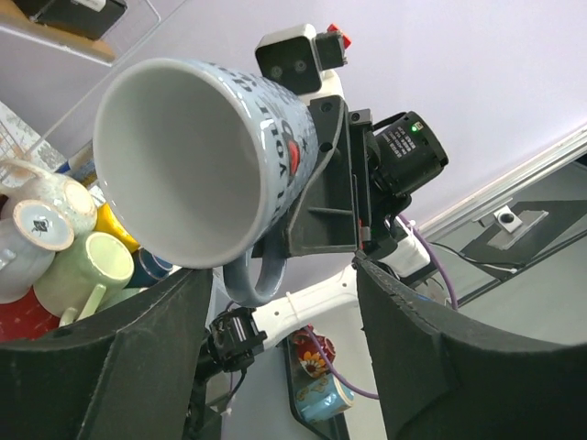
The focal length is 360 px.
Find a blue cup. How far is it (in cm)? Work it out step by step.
Pixel: (325, 398)
Endpoints: (300, 412), (345, 386)
Size in the image = sqrt((345 - 300)^2 + (412 - 386)^2) = 52 px
Real size: about 11.7 cm
Distance from the camera = focal length * real size / size in the image = 360 * 11.7 / 52 = 81.0 cm
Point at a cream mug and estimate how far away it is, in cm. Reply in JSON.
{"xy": [58, 190], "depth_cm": 44.2}
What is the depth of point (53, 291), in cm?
43.0
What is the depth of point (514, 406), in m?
0.051
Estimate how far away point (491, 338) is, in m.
0.068
